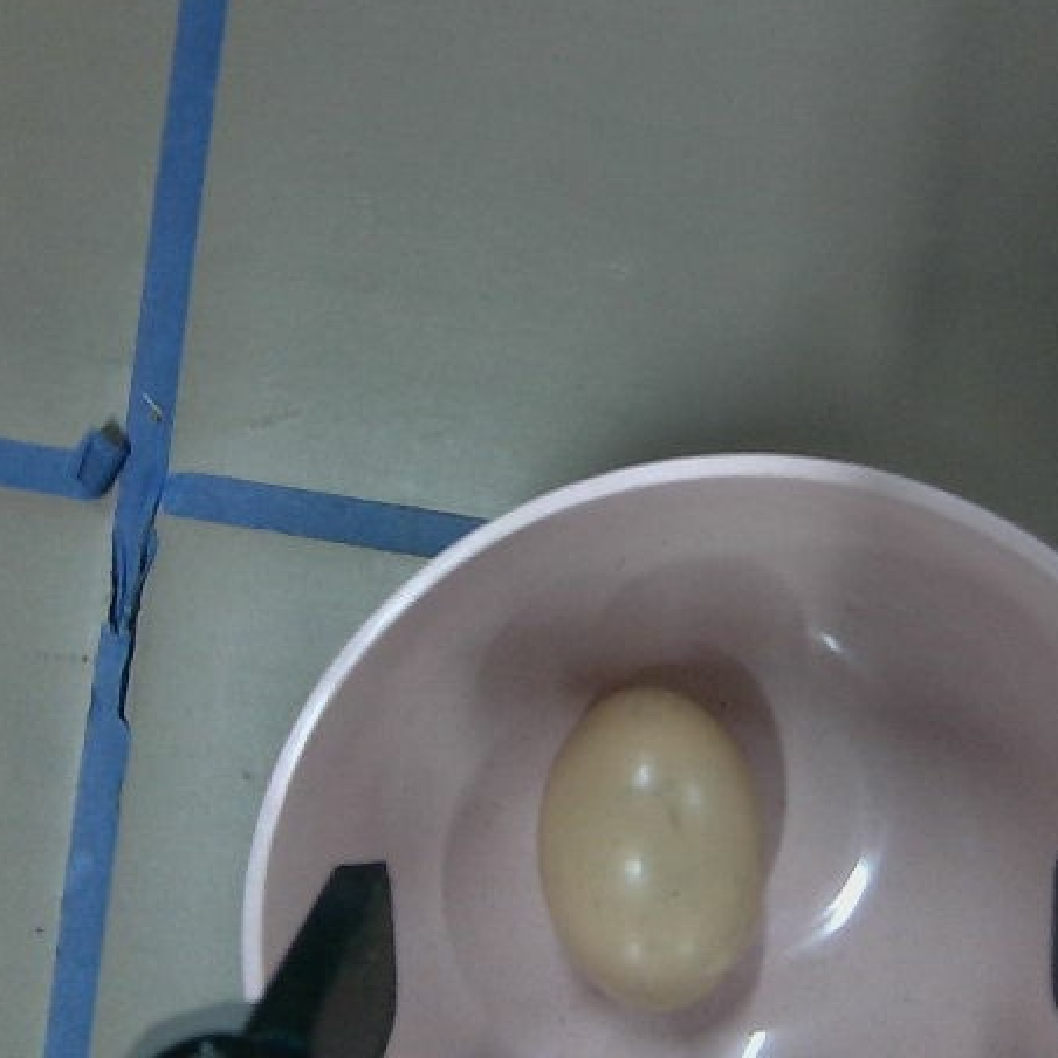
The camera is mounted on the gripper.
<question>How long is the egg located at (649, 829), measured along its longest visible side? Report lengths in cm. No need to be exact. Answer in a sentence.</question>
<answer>The object referred to as the egg located at (649, 829) is roughly 6 centimeters long.</answer>
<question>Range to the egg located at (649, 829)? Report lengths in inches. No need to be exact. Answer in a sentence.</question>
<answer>The egg located at (649, 829) has a depth from the camera of 7 inches.</answer>
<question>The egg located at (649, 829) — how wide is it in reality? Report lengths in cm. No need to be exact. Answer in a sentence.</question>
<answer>Width-wise, the egg located at (649, 829) comes in at 4 centimeters.</answer>
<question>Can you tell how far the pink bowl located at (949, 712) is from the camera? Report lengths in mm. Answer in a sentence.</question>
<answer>The camera is separated from the pink bowl located at (949, 712) by 205 millimeters.</answer>
